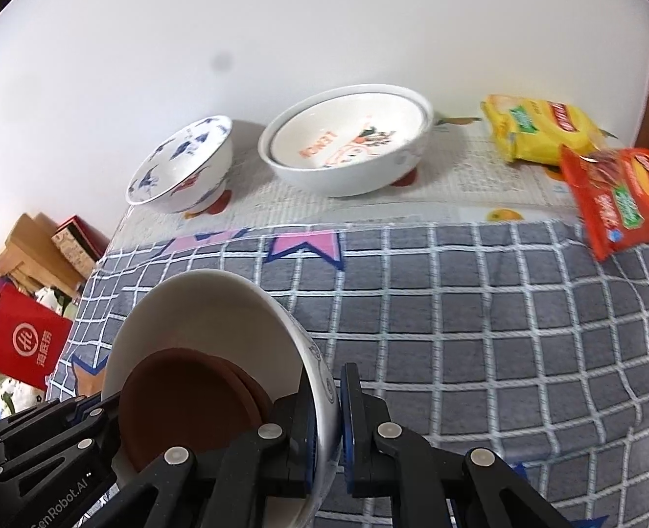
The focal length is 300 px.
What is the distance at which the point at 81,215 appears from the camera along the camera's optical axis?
1.996 ft

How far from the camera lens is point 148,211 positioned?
1.520 ft

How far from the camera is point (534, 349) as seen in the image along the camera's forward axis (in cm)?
18.4

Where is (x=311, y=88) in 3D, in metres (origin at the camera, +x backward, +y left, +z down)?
(-0.377, 0.019, -0.250)

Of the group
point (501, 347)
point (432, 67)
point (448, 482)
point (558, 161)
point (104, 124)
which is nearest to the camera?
point (448, 482)

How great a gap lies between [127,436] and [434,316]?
0.220 m

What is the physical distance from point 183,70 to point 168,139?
0.393ft

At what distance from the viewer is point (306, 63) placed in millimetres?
346

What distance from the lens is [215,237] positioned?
33.4 centimetres

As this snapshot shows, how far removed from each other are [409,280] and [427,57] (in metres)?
0.306

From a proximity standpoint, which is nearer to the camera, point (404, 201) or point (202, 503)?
point (202, 503)

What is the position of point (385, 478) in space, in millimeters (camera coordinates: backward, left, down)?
(-60, -15, 53)

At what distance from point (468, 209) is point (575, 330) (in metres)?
0.152

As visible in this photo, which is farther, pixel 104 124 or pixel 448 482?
pixel 104 124

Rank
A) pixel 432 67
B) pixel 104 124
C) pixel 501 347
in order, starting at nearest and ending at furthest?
pixel 501 347 → pixel 432 67 → pixel 104 124

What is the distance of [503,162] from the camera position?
0.301 meters

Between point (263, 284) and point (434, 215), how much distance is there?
17.8 cm

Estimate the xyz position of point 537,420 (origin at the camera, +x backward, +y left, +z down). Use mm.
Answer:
(-153, -152, 106)

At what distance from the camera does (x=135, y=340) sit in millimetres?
127

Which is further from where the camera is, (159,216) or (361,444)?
(159,216)

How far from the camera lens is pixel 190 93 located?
381 millimetres

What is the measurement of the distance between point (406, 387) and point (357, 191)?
189 mm

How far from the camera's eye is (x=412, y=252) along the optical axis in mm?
260
